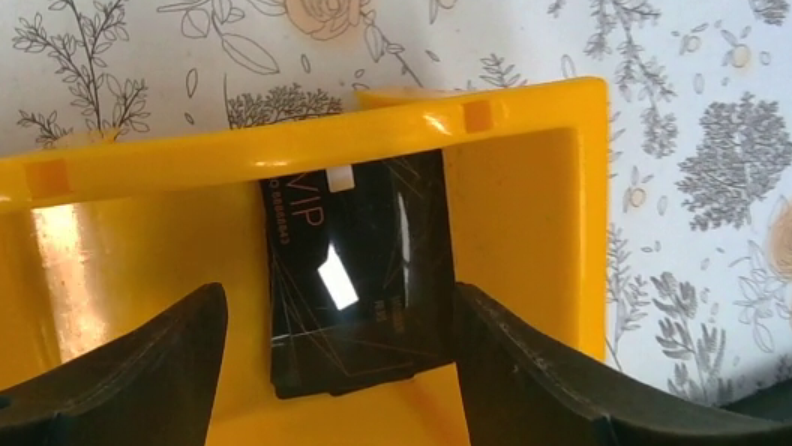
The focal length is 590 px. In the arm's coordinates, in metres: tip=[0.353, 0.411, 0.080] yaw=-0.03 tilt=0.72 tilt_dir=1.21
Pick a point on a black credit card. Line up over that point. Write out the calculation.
Black credit card: at (360, 253)
Going straight down, the gripper lands at: (296, 250)
Error right in the image ≈ 0.023 m
Error up in the image ≈ -0.003 m
Image right, in the arm's axes = (cos(yaw), sin(yaw)) = (cos(-0.03), sin(-0.03)) = (1.000, -0.030)
Image up, in the arm's axes = (-sin(yaw), cos(yaw)) = (0.030, 1.000)
Move = error right × image right + error up × image up = 0.023 × (1.000, -0.030) + (-0.003) × (0.030, 1.000) = (0.023, -0.004) m
New position = tip + move = (0.353, 0.411) + (0.023, -0.004) = (0.376, 0.407) m
Distance to move = √(0.023² + (-0.004)²) = 0.023 m
Already lined up (within 0.02 m)? 0.023 ≥ 0.02, so no
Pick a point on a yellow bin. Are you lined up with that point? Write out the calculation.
Yellow bin: at (17, 263)
Going straight down, the gripper lands at: (296, 250)
Error right in the image ≈ -0.086 m
Error up in the image ≈ -0.001 m
Image right, in the arm's axes = (cos(yaw), sin(yaw)) = (cos(-0.03), sin(-0.03)) = (1.000, -0.030)
Image up, in the arm's axes = (-sin(yaw), cos(yaw)) = (0.030, 1.000)
Move = error right × image right + error up × image up = -0.086 × (1.000, -0.030) + (-0.001) × (0.030, 1.000) = (-0.086, 0.002) m
New position = tip + move = (0.353, 0.411) + (-0.086, 0.002) = (0.267, 0.413) m
Distance to move = √((-0.086)² + 0.002²) = 0.086 m
Lined up (within 0.02 m)? 0.086 ≥ 0.02, so no
